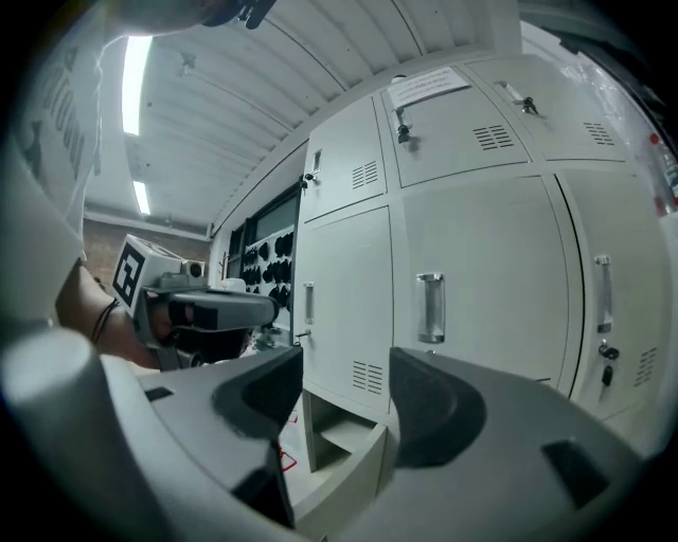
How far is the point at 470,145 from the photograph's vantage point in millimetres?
213

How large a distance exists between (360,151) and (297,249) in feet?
1.097

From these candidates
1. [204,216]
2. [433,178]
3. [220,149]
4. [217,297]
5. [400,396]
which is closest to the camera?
[400,396]

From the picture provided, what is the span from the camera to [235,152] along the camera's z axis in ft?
5.240

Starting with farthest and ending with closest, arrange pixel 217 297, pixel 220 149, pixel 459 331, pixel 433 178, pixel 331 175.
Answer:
pixel 220 149, pixel 331 175, pixel 433 178, pixel 459 331, pixel 217 297

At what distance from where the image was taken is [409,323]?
0.845ft

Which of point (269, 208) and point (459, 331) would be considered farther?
point (269, 208)

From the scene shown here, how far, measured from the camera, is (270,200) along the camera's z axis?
7.749 feet

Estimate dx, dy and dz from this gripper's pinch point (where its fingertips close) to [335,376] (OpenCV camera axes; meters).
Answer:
(-0.011, 0.199, 0.227)

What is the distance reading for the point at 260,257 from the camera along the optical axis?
2352 mm

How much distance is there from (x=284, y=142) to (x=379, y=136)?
1860 mm

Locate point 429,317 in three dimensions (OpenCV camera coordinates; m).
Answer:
(0.140, 0.077, 0.234)

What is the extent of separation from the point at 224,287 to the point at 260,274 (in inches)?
34.56

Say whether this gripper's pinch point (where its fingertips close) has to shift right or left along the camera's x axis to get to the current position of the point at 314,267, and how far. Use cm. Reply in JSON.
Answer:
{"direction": "left", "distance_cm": 7.0}

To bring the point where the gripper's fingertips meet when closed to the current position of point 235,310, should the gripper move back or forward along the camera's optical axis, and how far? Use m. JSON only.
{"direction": "forward", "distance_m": 0.022}

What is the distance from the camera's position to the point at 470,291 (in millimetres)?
204

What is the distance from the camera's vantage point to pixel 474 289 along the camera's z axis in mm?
202

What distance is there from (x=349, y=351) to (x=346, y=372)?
49 millimetres

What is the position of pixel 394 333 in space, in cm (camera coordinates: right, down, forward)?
(9.3, 11.8, 27.1)

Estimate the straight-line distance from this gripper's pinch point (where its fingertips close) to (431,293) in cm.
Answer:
20.1

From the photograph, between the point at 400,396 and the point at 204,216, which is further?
the point at 204,216

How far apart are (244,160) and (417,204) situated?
2542 millimetres

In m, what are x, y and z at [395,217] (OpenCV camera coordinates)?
(0.104, -0.102, 0.299)

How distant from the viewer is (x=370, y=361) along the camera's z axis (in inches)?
11.41

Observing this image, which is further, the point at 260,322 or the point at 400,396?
the point at 260,322

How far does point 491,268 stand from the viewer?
19.0cm

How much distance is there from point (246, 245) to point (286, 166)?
1.839m
